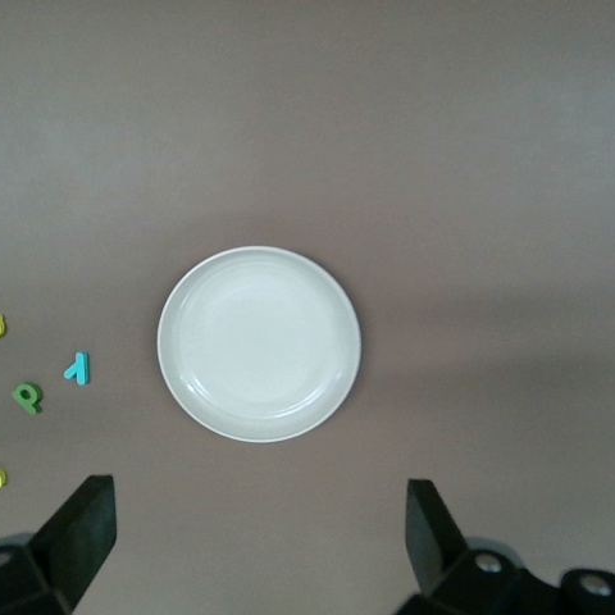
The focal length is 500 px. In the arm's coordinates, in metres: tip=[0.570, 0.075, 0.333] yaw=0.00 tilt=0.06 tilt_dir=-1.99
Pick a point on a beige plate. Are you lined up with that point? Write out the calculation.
Beige plate: pixel (258, 344)
Spot straight below the gripper: (292, 310)
Offset right in the image ≈ -0.035 m
Offset up in the image ≈ -0.034 m
Image right, in the arm's axes = (cos(yaw), sin(yaw)) = (cos(0.00), sin(0.00)) = (1.000, 0.000)
Image up, in the arm's axes = (-sin(yaw), cos(yaw)) = (0.000, 1.000)
Move = offset right × image right + offset up × image up = -0.035 × (1.000, 0.000) + (-0.034) × (0.000, 1.000) = (-0.035, -0.034) m
Goal = tip + move = (0.570, 0.075) + (-0.035, -0.034) = (0.535, 0.041) m
Distance to move = √((-0.035)² + (-0.034)²) = 0.049 m
Lined up (within 0.02 m)? 0.049 ≥ 0.02, so no
